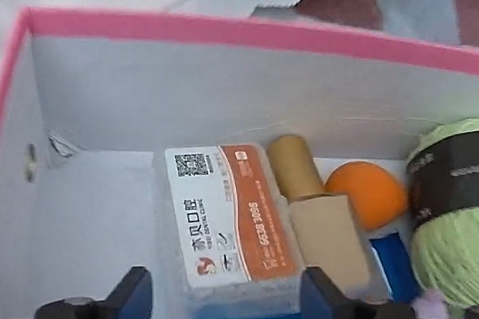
Q1. Is the pink-rimmed white cardboard box seen at (x=95, y=92) down or up from the orange-and-white label seen at (x=233, y=233), going by the image?
A1. up

Q2. Is the orange-and-white label seen at (x=233, y=233) more than 27 millimetres wide?
A2. yes

Q3. Seen from the wrist camera, is moving the pink-rimmed white cardboard box seen at (x=95, y=92) toward the orange-and-white label seen at (x=233, y=233) a move to the right or to the left?
A3. right

Q4. For the orange egg-shaped sponge seen at (x=377, y=194), the stationary target, which direction must the pink-rimmed white cardboard box seen at (x=95, y=92) be moved horizontally in the image?
A4. right

Q5. To be placed on the pink-rimmed white cardboard box seen at (x=95, y=92), does the orange egg-shaped sponge seen at (x=377, y=194) have to go down or up in the frame?
A5. up

